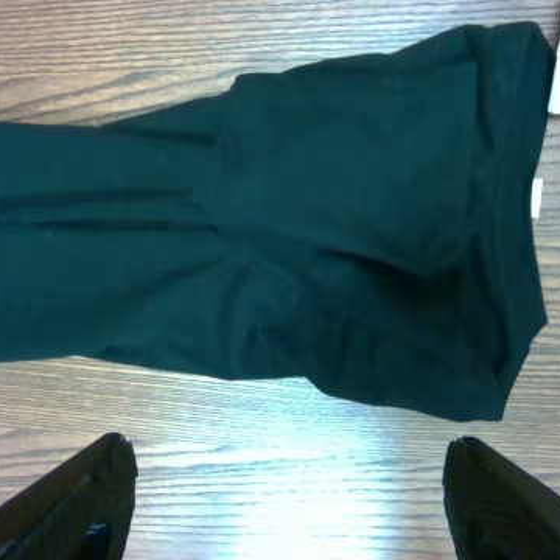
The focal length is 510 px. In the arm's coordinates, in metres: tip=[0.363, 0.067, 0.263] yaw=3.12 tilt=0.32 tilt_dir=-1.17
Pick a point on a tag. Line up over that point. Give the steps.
Tag: pixel (535, 184)
Going straight down, the gripper lands at: (341, 276)
Gap right in the picture ~ 0.128 m
Gap up in the picture ~ 0.063 m
Picture right, in the arm's axes = (cos(yaw), sin(yaw)) = (cos(3.12), sin(3.12)) = (-1.000, 0.022)
Picture up, in the arm's axes = (-sin(yaw), cos(yaw)) = (-0.022, -1.000)
Move = gap right * picture right + gap up * picture up = 0.128 * (-1.000, 0.022) + 0.063 * (-0.022, -1.000) = (-0.129, -0.060) m
Goal = tip + move = (0.363, 0.067) + (-0.129, -0.060) = (0.234, 0.007) m
Distance to move = sqrt((-0.129)**2 + (-0.060)**2) = 0.142 m
Lined up before the move (within 0.02 m)? 0.142 >= 0.02, so no
